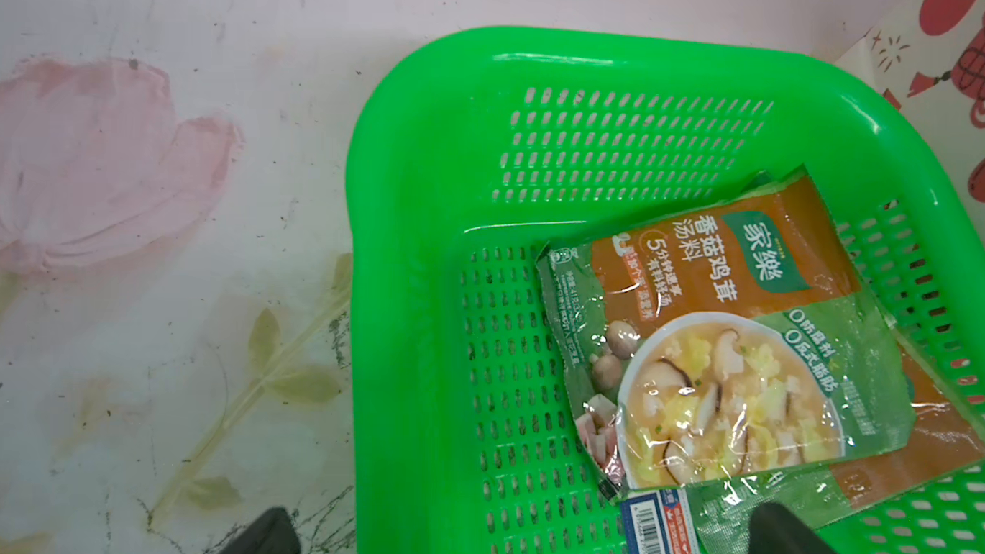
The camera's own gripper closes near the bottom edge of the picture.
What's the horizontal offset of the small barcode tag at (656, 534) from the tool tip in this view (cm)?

right: 6.2

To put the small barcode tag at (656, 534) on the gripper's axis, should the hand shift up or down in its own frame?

down

